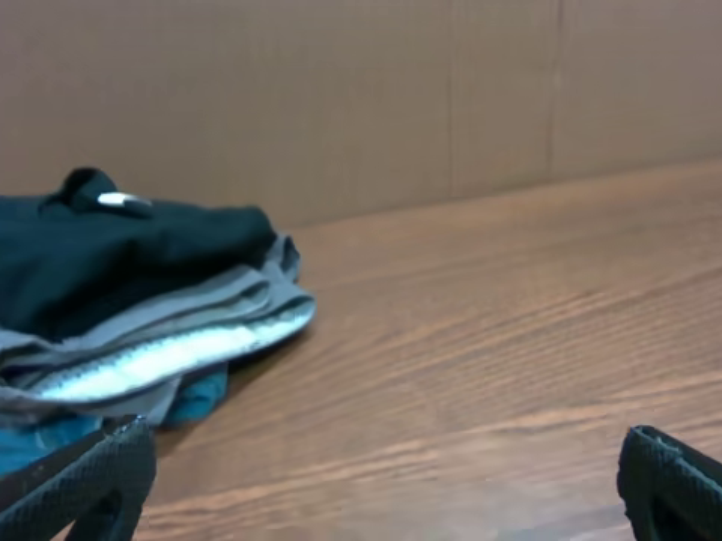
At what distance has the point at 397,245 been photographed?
0.55m

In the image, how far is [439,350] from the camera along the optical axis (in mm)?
381

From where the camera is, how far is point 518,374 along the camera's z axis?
0.35 metres

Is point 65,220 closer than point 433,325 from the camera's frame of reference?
Yes

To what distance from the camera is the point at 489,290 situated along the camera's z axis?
1.471ft

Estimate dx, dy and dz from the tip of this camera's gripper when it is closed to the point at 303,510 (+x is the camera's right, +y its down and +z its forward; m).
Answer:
(-0.037, 0.101, 0.180)

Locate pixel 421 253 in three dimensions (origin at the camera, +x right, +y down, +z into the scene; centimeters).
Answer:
(6.7, -1.9, 52.5)

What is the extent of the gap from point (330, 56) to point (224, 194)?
200 mm

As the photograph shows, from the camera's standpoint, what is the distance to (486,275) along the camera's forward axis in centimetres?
47.0

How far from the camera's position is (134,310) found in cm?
31.5

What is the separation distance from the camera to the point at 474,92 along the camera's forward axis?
23.04 inches

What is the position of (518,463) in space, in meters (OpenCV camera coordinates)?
(0.093, 0.115, 0.283)

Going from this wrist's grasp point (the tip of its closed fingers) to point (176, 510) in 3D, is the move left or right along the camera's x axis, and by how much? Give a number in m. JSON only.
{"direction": "left", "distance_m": 0.111}

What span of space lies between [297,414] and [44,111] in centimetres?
41.9

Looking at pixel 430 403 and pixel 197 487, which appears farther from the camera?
pixel 430 403

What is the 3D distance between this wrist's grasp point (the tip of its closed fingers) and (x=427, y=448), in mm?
223

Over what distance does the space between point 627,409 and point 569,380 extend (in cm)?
4.2

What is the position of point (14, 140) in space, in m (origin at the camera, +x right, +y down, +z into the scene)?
(-0.357, -0.134, 0.523)

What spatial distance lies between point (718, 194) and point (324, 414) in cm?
55.8

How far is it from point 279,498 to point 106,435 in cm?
22.5

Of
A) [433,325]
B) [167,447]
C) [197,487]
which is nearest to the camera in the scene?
[197,487]

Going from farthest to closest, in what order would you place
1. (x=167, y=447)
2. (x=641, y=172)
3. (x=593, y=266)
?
(x=641, y=172) > (x=593, y=266) > (x=167, y=447)

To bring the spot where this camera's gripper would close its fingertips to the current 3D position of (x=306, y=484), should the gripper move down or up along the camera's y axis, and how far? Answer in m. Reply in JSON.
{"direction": "down", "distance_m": 0.093}

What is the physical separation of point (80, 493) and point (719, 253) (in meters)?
0.55

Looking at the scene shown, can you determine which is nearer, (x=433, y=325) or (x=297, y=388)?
(x=297, y=388)

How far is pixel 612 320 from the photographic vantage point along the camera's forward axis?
38.7 centimetres

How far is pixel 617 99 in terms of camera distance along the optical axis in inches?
24.64
